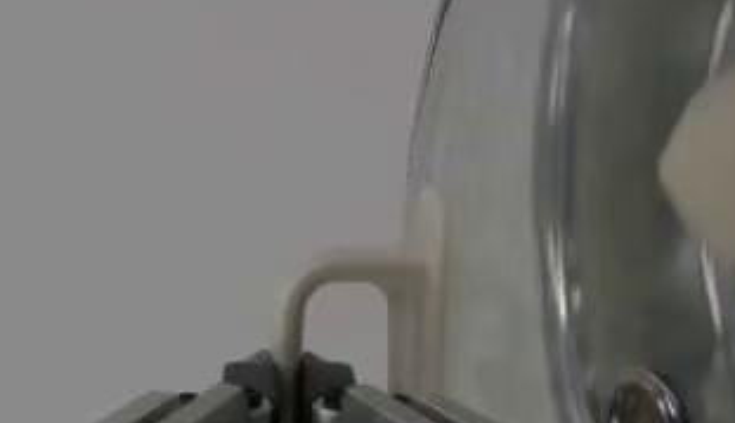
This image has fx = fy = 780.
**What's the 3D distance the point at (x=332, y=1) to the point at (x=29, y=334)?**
309 mm

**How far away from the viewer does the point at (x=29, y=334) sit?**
502 mm

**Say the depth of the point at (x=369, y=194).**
536 mm

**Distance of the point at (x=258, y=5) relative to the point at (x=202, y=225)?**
156 mm

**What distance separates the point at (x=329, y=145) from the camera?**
533 mm

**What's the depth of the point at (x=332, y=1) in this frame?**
536 mm

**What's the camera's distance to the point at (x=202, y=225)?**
519 mm

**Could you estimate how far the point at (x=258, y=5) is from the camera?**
528 mm

